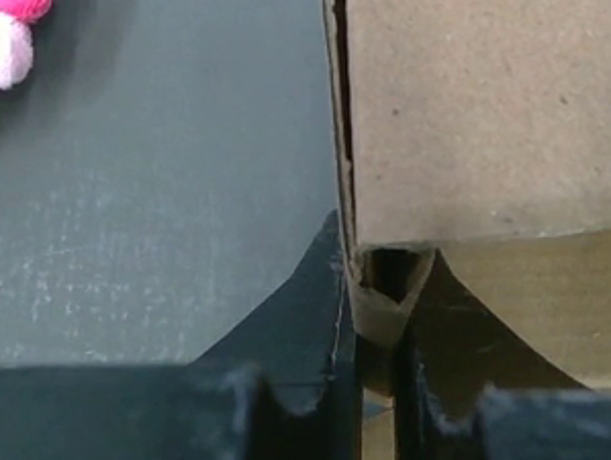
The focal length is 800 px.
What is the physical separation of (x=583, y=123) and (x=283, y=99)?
109 mm

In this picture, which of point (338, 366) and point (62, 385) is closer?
point (62, 385)

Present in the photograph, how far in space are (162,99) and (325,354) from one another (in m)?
0.11

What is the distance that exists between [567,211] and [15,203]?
142 millimetres

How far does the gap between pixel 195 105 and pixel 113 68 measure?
0.070 feet

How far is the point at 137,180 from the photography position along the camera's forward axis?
0.18 m

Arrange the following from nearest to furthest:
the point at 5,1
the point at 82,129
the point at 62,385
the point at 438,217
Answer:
1. the point at 62,385
2. the point at 438,217
3. the point at 5,1
4. the point at 82,129

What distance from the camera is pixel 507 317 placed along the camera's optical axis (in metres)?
0.15

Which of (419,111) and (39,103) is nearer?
(419,111)

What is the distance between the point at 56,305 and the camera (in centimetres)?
17.9

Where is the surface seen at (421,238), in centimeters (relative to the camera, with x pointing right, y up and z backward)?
(1.1, -0.1, -7.3)

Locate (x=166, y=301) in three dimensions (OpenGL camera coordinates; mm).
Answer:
(-29, -15, -176)

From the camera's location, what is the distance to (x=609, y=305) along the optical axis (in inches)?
5.96

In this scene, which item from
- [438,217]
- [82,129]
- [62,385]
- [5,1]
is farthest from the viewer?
[82,129]

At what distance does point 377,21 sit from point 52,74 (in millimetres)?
125

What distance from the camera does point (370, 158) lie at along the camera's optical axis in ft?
0.25

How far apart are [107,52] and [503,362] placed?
13.1 centimetres

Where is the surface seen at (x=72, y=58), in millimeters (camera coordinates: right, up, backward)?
(-53, 39, -183)

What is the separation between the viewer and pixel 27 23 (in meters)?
0.16

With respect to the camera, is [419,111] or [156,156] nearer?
[419,111]

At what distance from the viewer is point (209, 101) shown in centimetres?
17.8

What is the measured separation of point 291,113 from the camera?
17.5 cm

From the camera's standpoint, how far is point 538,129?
7.3 cm
